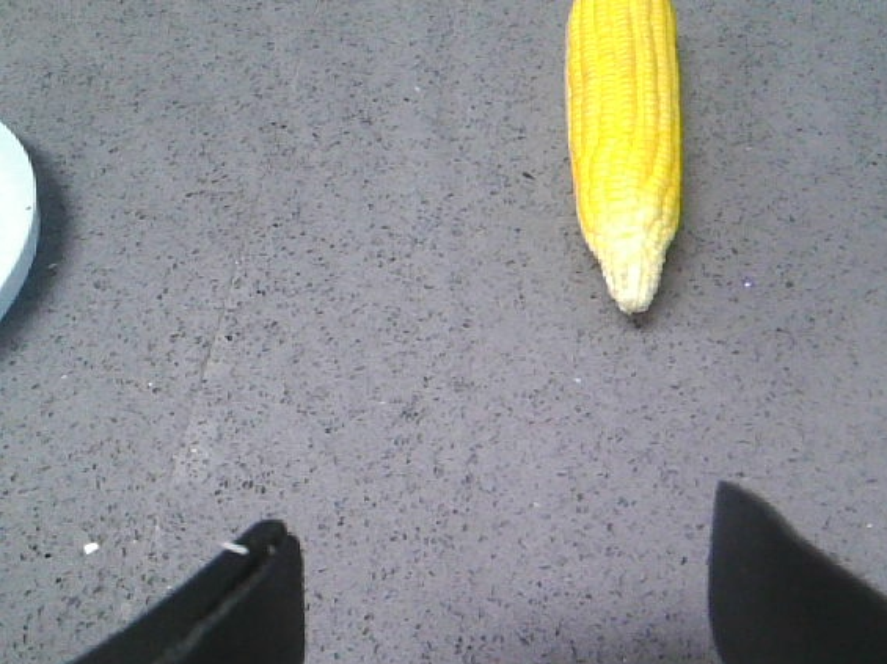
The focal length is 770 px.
The corn located at (x=624, y=113) lies ahead of the gripper tips, along the gripper axis, by 23.8 cm.
Relative to the end effector, the corn located at (x=624, y=113) falls on the right.
In the tool frame, the up-or-down offset from the tool line to the corn located at (x=624, y=113) is 5.3 cm up.
